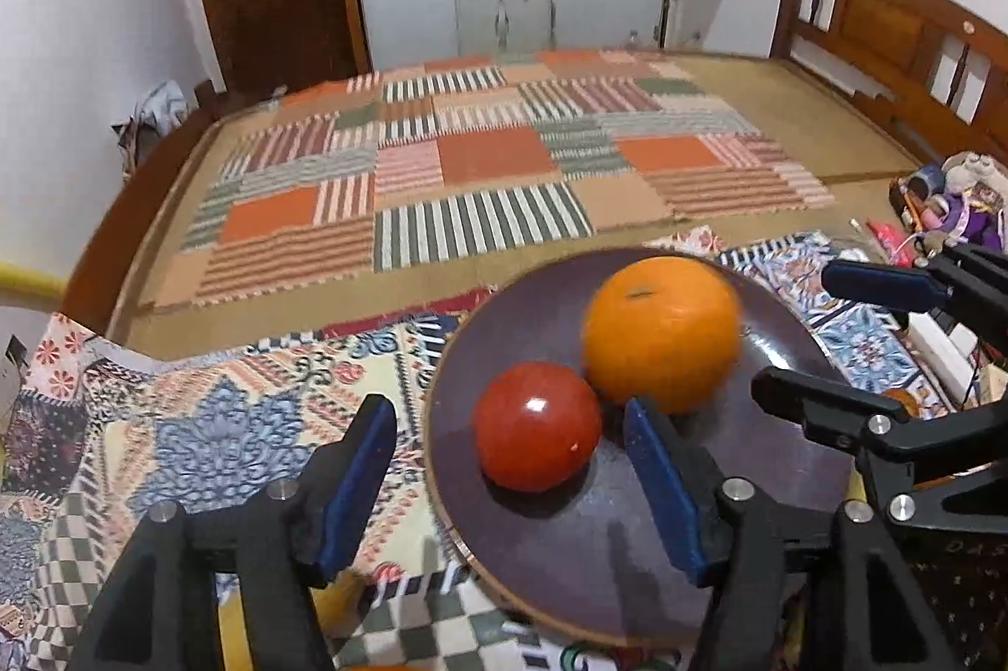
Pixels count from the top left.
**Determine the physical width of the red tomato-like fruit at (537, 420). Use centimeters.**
4.5cm

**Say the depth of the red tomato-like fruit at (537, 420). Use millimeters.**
145mm

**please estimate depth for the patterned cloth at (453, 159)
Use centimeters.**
71.6cm

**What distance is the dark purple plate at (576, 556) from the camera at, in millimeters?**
144mm

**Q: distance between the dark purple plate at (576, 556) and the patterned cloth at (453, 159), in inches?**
26.3in

